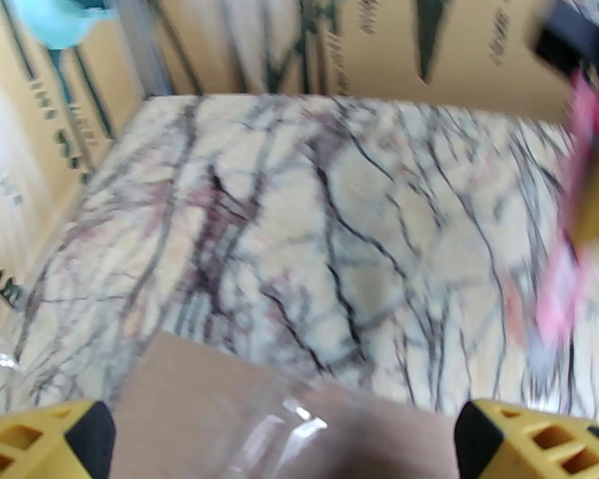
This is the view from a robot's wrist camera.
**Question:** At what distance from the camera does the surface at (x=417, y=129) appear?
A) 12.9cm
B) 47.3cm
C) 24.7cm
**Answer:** B)

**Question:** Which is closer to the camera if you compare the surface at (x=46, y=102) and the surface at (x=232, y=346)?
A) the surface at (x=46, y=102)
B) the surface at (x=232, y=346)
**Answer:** B)

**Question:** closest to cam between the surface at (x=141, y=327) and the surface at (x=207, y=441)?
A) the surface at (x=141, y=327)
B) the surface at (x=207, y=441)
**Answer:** B)

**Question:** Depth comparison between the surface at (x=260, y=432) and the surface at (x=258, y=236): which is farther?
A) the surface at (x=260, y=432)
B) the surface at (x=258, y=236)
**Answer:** B)

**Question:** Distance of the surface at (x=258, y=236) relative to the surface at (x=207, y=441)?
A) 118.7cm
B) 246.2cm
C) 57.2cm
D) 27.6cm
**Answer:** D)

